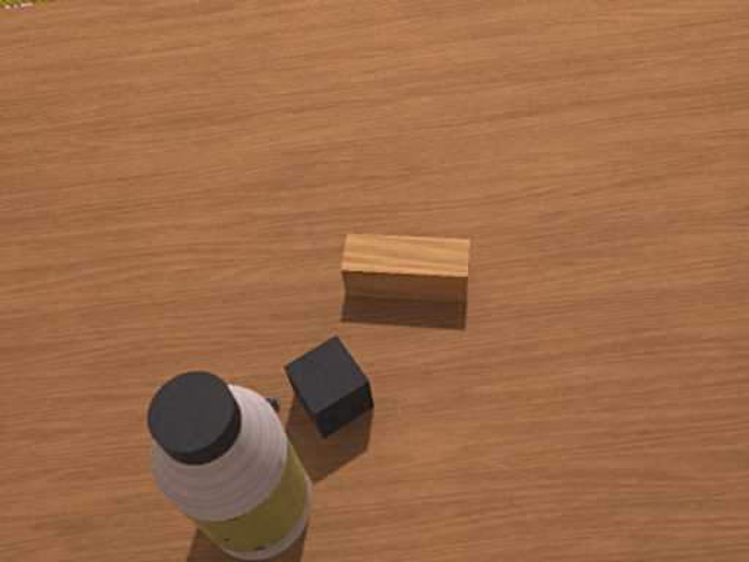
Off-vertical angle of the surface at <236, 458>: 28 degrees
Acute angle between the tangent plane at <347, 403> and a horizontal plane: 89 degrees
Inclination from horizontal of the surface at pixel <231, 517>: 90 degrees
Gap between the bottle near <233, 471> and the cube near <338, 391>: 1.7 cm
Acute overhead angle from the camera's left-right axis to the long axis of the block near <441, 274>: 7 degrees
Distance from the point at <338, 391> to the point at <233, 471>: 8.6 cm
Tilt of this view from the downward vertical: 34 degrees
